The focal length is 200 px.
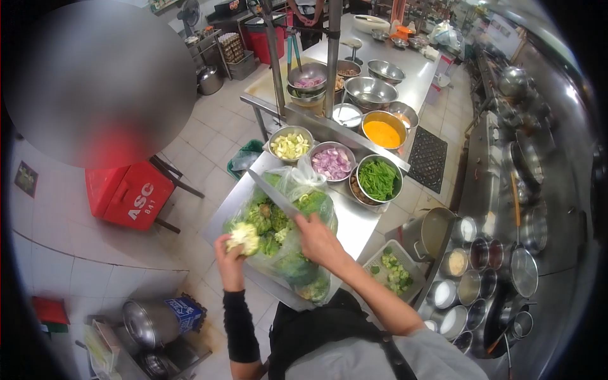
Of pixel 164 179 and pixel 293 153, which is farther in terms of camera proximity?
pixel 164 179

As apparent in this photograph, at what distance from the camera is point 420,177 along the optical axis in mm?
1775

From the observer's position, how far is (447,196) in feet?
5.690

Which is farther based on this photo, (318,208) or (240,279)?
(318,208)

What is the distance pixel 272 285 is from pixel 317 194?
0.329 m

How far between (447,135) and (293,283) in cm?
260.6

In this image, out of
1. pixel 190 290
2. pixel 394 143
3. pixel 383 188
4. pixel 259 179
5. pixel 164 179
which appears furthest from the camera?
pixel 190 290

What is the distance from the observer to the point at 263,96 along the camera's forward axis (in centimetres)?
97.1

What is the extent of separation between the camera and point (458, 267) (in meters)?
0.610

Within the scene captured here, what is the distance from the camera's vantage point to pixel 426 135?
1986mm

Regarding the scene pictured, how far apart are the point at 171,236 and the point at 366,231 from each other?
189.0cm

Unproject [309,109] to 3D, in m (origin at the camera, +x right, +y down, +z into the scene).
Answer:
(0.000, -0.368, 0.783)

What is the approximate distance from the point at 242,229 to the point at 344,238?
381mm

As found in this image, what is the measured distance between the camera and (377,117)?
2.454 ft

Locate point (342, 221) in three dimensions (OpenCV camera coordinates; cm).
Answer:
(12.2, 9.9, 71.7)

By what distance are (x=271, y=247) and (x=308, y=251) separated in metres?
0.189

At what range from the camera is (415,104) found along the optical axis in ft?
3.284

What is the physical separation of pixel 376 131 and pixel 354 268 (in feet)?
2.089

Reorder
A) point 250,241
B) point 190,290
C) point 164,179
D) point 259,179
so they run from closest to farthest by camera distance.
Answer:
1. point 250,241
2. point 259,179
3. point 164,179
4. point 190,290

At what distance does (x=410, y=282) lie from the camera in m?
1.034

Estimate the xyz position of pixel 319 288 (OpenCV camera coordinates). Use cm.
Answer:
(2.9, 27.7, 53.1)

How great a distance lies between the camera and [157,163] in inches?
43.43

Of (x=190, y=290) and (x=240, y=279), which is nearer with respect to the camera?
(x=240, y=279)
